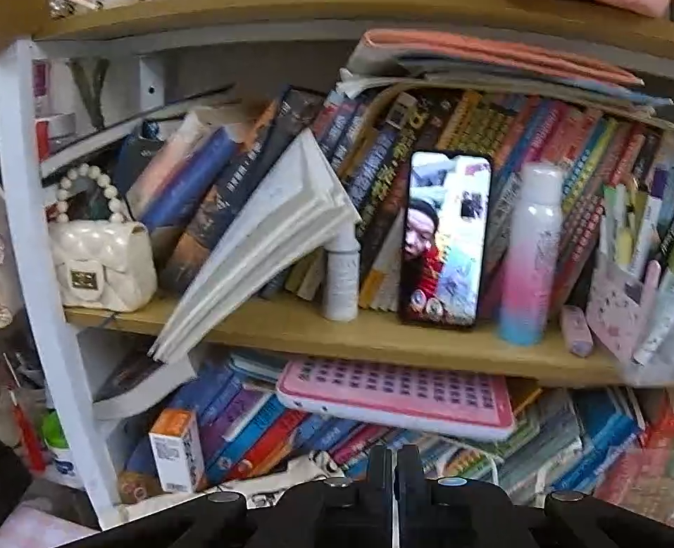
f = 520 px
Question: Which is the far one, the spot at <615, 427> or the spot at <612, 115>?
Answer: The spot at <615, 427>

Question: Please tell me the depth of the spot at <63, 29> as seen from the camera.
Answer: 402 mm

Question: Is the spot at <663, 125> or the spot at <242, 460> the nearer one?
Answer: The spot at <663, 125>

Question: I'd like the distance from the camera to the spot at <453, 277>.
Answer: 460 mm

